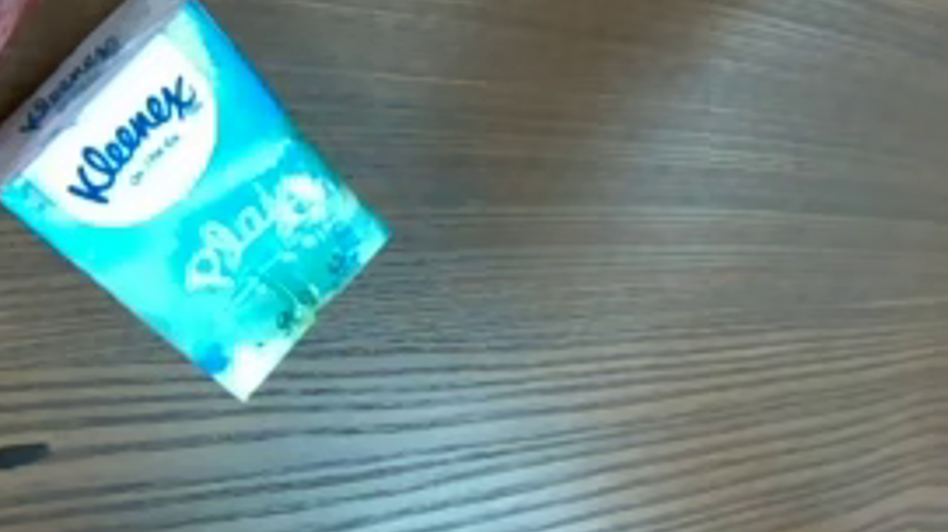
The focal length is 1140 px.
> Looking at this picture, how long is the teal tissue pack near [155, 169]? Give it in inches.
approx. 2.8 inches
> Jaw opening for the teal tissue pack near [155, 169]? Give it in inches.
approx. 1.9 inches
